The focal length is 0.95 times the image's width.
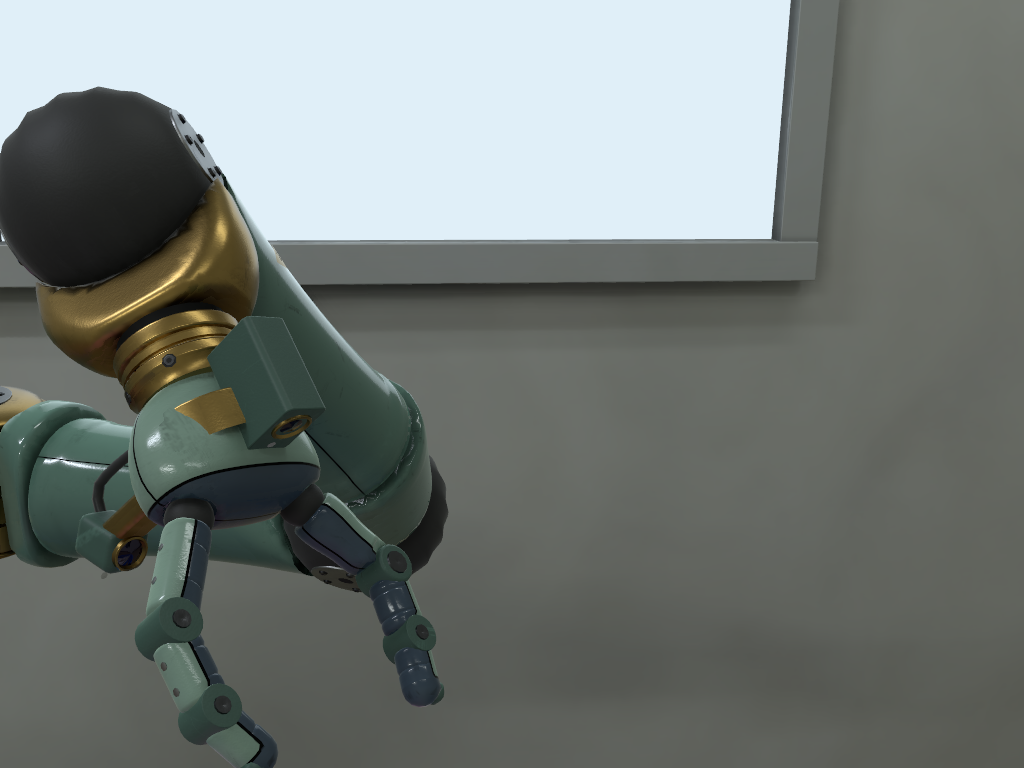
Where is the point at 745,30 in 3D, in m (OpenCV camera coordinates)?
(0.287, -0.435, 1.200)

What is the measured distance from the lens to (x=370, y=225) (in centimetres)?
120.5

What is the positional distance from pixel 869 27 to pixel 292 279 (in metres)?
1.091

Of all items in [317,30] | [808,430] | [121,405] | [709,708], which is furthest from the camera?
[709,708]

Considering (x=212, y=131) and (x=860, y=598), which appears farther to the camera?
(x=860, y=598)

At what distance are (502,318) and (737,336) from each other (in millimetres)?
319

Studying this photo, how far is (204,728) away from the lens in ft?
0.733

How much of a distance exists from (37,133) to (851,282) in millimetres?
1188

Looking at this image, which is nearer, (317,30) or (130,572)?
(317,30)

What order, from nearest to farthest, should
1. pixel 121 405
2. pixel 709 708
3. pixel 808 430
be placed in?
pixel 121 405, pixel 808 430, pixel 709 708

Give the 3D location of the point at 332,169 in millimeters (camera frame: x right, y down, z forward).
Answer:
(-217, -260, 1182)

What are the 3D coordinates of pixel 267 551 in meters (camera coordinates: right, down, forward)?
(-0.127, 0.087, 0.508)

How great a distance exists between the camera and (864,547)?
1418 millimetres

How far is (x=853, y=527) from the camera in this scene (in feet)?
4.617

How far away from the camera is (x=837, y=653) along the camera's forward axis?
1460 mm

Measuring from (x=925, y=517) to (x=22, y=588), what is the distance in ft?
4.103

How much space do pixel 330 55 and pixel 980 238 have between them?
882mm

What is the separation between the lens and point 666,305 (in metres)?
1.285

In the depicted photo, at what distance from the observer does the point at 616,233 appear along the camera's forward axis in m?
1.246

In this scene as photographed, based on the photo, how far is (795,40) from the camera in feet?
3.892

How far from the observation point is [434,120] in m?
1.182

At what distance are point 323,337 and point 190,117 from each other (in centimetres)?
88.0

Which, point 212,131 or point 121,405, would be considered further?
point 121,405
